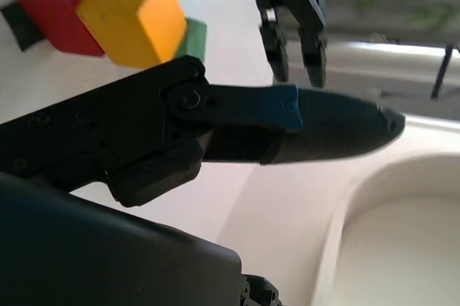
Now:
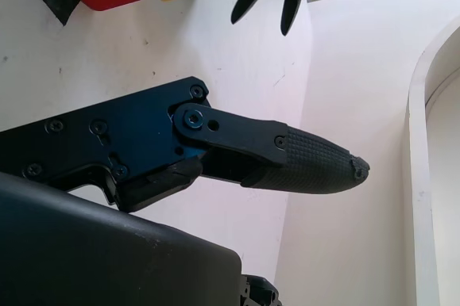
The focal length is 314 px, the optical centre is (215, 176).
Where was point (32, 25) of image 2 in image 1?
out of view
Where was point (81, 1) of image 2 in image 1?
[46, 38]
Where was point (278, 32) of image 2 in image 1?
hidden
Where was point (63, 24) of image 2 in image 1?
[22, 50]
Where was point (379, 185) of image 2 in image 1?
[293, 280]
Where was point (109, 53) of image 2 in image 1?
[57, 86]
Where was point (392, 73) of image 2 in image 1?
[330, 183]
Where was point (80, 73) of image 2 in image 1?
[21, 93]
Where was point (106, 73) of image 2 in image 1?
[48, 101]
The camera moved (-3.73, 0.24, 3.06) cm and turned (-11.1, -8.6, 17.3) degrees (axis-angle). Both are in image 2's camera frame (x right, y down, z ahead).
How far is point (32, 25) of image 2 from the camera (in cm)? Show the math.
Same point in image 1: out of view, so can't triangulate
Estimated depth ~ 17.1 cm
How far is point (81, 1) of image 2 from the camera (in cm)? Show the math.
Same point in image 1: (46, 38)
Lens distortion: small
Without the rotation = (46, 38) rotated by (11.1, 8.6, -17.3) degrees = (48, 26)
Shift in x = 48 - 81 = -33 px
Pixels from centre = 48 - 215 = -167 px
Depth = (focal length * move right - pixels from centre * move ahead) / shift = (314 * (-3.73) - (-167) * 3.06) / (-33) = (-1171.22 - (-511.02)) / (-33) = -660.2 / (-33) = 20.0 cm
